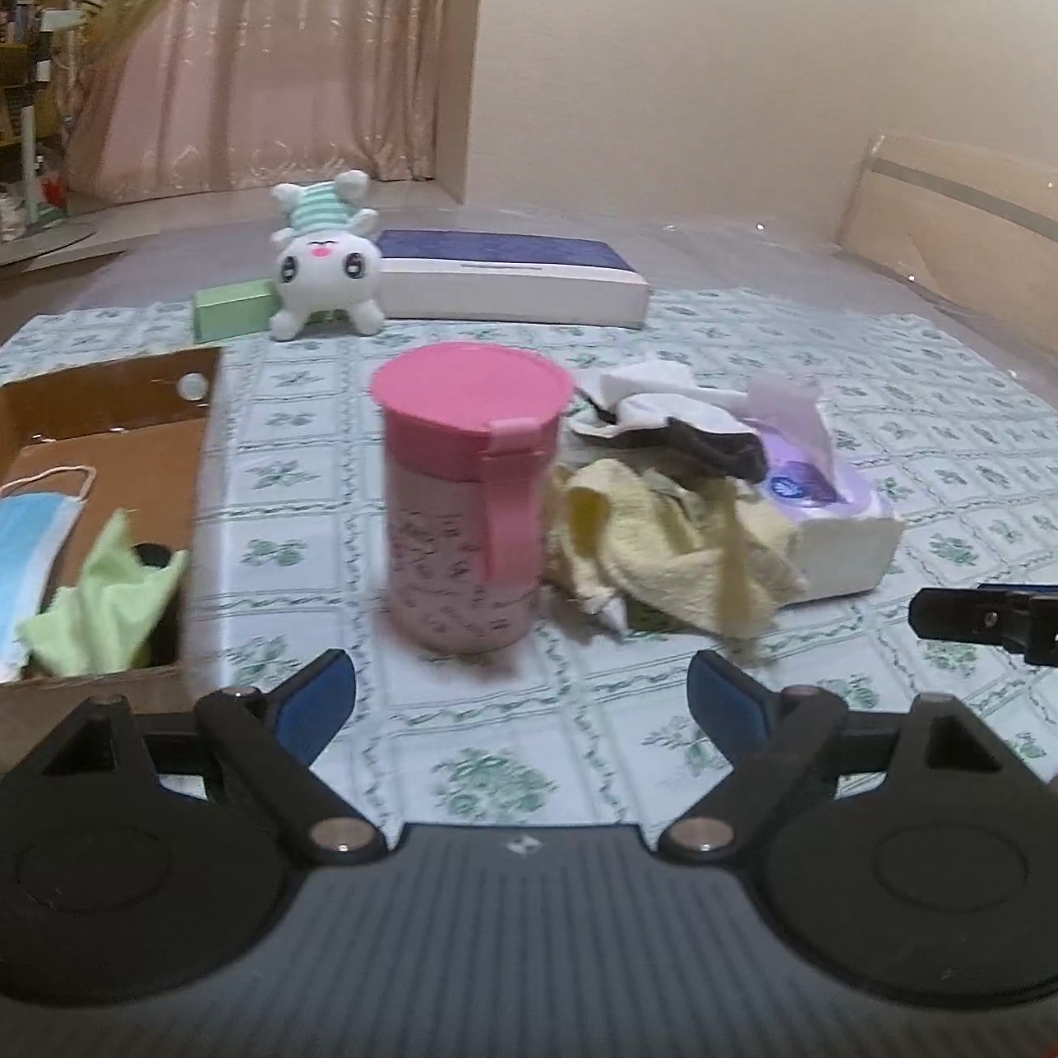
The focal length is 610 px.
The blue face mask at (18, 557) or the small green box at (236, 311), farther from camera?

the small green box

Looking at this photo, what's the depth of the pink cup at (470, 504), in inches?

10.2 in

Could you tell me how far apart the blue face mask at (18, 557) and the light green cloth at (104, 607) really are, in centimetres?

11.7 cm

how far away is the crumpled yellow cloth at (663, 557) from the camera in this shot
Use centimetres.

32.5 cm

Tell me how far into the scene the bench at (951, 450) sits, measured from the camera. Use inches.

22.3 in

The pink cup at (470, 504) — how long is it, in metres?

0.160 m

